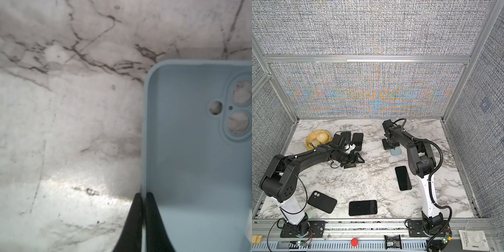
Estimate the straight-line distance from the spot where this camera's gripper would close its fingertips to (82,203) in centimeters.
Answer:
4.4

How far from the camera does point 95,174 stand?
0.100 meters

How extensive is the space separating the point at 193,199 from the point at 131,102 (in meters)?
0.078

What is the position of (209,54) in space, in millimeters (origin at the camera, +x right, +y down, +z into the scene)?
(49, -39, 75)

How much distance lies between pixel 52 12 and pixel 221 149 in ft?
0.411

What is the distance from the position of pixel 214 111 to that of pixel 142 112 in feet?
0.146

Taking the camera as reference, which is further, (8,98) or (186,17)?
(8,98)

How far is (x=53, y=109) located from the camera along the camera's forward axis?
0.310ft

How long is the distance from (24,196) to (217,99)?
14.3 centimetres

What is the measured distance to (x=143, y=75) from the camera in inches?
3.26

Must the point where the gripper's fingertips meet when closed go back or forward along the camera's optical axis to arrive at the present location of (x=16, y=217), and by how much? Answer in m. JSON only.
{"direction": "forward", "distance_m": 0.020}

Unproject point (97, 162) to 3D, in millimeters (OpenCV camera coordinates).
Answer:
(-18, 23, 98)

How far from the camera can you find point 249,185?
0.087 meters

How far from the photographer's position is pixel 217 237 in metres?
0.100

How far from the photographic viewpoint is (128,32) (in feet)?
0.260

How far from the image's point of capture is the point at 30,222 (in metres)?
0.115

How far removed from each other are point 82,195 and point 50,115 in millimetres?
55

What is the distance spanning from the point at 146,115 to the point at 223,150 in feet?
0.178

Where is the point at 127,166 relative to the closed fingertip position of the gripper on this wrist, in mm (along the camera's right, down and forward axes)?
(-11, -22, 1)

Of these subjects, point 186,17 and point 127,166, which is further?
point 127,166

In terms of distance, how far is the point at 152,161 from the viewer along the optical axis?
0.314 feet

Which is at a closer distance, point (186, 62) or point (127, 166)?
point (186, 62)

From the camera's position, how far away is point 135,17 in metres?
0.077

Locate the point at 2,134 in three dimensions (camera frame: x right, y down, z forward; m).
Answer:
(-0.078, 0.005, 0.102)

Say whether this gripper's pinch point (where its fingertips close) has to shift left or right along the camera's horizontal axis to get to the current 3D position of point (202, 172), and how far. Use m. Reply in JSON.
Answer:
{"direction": "right", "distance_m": 0.040}
